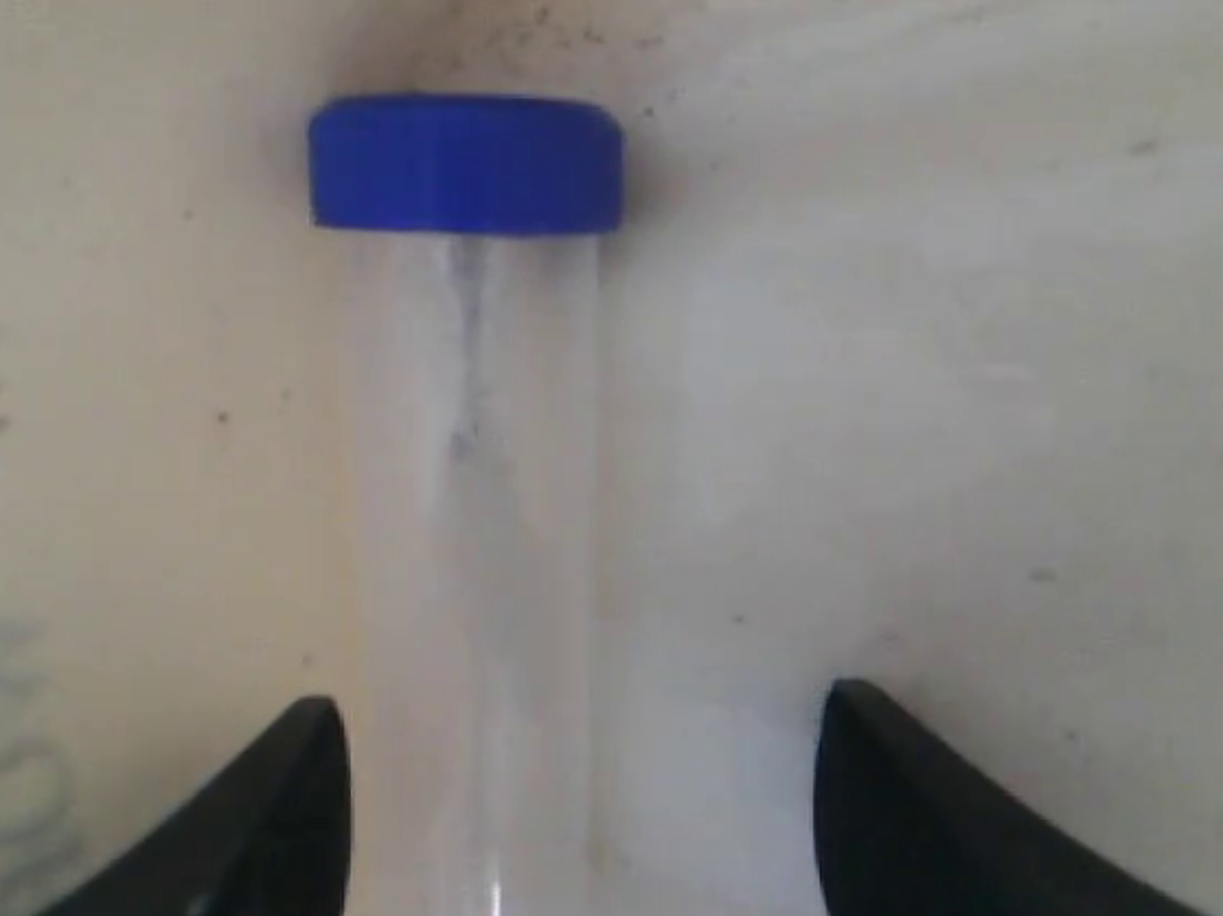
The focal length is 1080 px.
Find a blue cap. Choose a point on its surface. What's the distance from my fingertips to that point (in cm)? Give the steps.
Where the fingertips would meet: at (575, 768), depth ~ 12.0 cm
Blue cap: at (503, 165), depth ~ 10.0 cm
Forward = object depth - fingertip depth = 10.0 - 12.0 = -2.0 cm
Right of the fingertips ~ -0.7 cm
Down from the fingertips ~ -6.1 cm
Distance = sqrt(forward**2 + right**2 + down**2) = sqrt((-2.0)**2 + (-0.7)**2 + (-6.1)**2) = 6.5 cm
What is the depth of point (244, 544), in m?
0.127
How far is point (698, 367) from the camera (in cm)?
12.2
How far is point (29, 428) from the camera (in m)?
0.104
